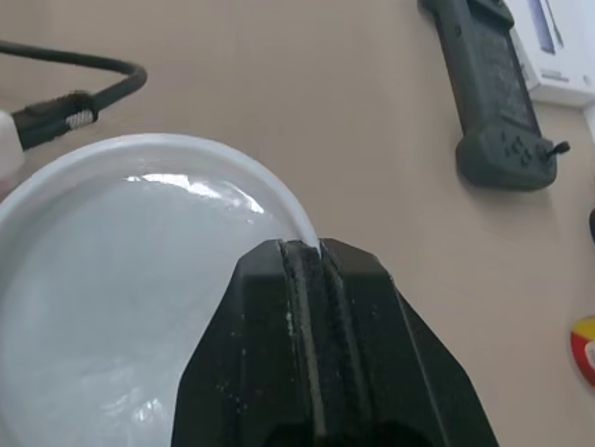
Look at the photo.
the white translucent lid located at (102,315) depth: 4 in.
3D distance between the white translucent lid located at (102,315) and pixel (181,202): 1 in.
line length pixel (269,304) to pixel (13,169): 4 in.
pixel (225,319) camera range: 3 in.
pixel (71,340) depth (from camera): 4 in.
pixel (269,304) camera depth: 3 in.
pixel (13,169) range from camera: 5 in.
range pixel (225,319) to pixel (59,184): 2 in.
